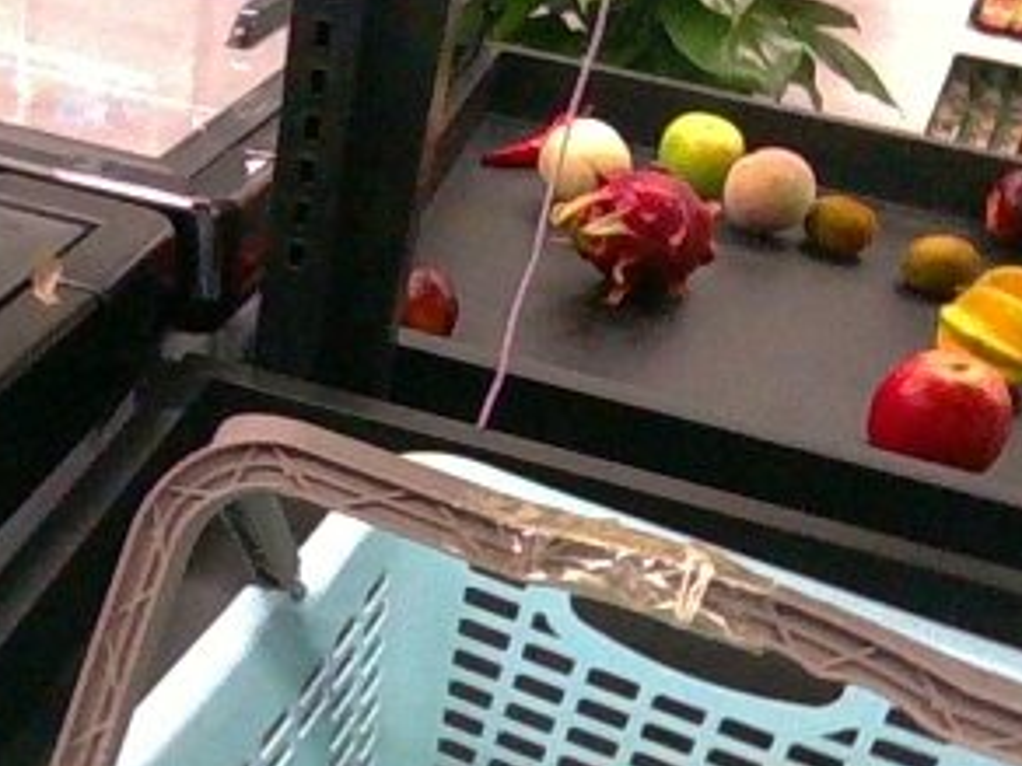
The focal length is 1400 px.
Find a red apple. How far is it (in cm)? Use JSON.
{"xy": [939, 407], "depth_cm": 99.7}
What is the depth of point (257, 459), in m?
0.34
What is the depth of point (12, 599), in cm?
66.6
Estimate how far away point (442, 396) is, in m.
0.93
